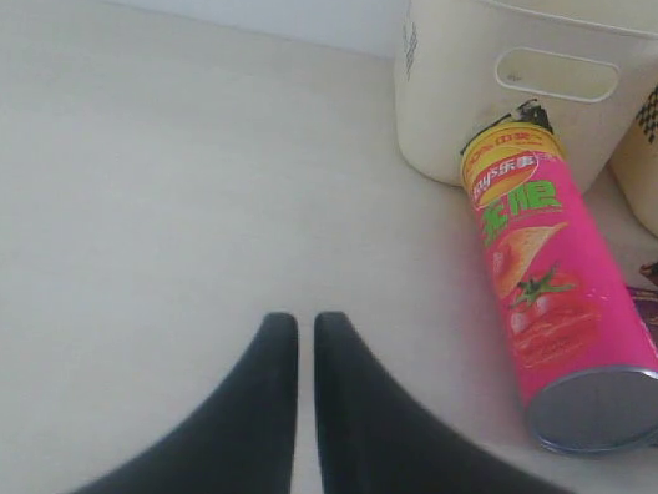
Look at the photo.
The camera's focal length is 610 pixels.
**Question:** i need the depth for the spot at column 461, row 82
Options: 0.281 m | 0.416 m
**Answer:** 0.416 m

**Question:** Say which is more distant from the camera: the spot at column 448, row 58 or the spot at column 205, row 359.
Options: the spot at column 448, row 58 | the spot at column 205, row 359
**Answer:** the spot at column 448, row 58

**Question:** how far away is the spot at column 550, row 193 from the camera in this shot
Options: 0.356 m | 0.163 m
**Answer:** 0.356 m

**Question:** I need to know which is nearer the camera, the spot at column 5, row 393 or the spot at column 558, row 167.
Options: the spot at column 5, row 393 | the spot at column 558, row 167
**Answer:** the spot at column 5, row 393

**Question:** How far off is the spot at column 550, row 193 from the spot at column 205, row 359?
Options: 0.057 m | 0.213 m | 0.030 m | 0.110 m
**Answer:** 0.213 m

